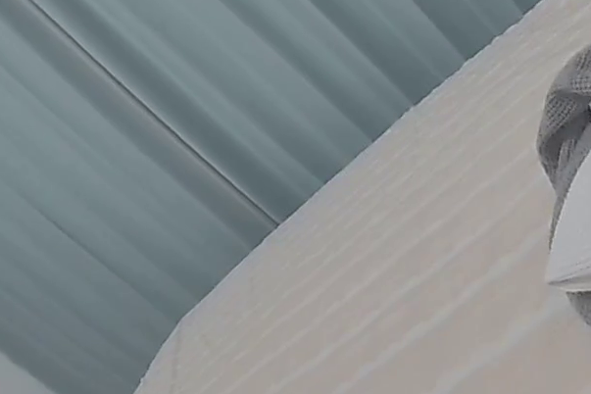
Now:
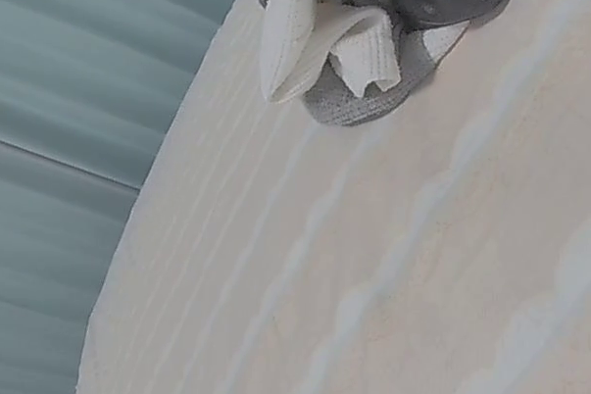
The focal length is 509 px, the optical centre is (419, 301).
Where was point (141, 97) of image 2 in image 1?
[311, 139]
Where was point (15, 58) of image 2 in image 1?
[209, 56]
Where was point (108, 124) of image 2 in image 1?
[270, 151]
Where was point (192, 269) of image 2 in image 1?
[339, 365]
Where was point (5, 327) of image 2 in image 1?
[97, 290]
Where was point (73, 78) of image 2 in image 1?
[255, 97]
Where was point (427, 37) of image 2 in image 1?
out of view
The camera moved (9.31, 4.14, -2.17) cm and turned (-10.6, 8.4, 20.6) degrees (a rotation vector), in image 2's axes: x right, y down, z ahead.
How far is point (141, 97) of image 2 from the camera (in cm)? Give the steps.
Same point in image 1: (311, 139)
Lens distortion: too large to triangulate
Depth by eye: about 131.8 cm
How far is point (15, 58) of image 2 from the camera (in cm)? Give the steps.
Same point in image 1: (209, 56)
Lens distortion: too large to triangulate
Depth by eye: about 109.2 cm
